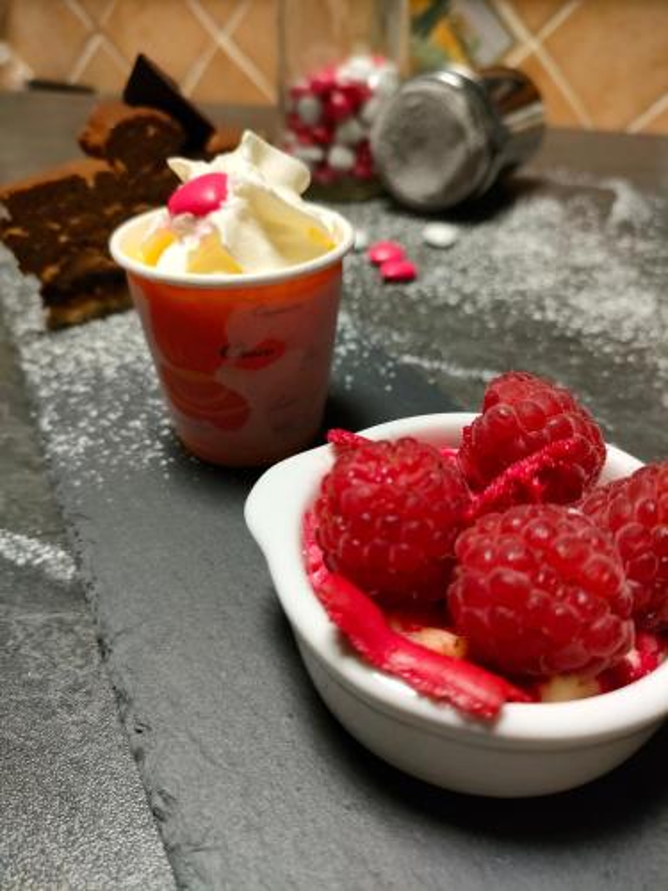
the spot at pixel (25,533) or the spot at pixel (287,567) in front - The spot at pixel (287,567).
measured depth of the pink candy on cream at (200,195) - 26.7 centimeters.
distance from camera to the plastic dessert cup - 26.9 centimeters.
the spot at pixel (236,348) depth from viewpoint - 26.8 centimeters.
